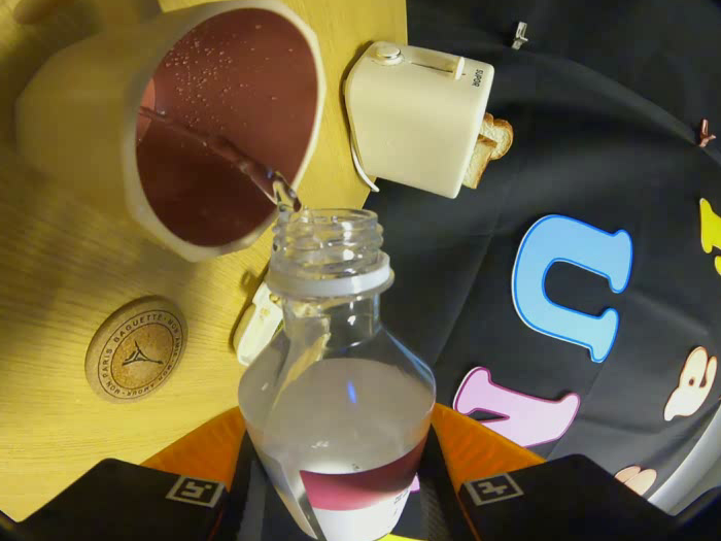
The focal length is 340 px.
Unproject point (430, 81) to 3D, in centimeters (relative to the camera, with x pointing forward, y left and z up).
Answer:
(28.9, -7.3, 21.9)

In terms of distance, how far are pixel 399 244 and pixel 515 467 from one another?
23.05 inches

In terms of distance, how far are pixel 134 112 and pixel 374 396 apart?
9.3 centimetres

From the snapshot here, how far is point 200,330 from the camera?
0.248 meters

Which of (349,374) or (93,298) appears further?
(93,298)

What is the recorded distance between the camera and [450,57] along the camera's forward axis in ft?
0.946

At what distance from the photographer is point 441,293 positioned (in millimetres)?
622

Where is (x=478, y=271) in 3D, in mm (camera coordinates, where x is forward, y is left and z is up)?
(622, -227, -3)

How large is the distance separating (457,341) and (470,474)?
555 mm

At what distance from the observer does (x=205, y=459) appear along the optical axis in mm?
82

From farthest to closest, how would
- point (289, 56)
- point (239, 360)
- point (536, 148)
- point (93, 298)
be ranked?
1. point (536, 148)
2. point (239, 360)
3. point (93, 298)
4. point (289, 56)

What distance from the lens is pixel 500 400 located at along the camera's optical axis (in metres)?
0.572

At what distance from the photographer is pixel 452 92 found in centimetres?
28.4

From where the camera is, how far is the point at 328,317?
0.282 ft

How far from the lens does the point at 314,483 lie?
8.4cm

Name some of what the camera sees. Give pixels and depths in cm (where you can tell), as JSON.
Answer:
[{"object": "coaster", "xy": [135, 347], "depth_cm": 17.7}, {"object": "small toaster", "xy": [420, 119], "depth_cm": 31.2}, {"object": "cup", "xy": [173, 123]}, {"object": "bottle", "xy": [338, 392], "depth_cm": 8.4}]

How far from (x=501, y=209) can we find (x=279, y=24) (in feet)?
2.165

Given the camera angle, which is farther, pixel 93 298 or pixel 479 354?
pixel 479 354
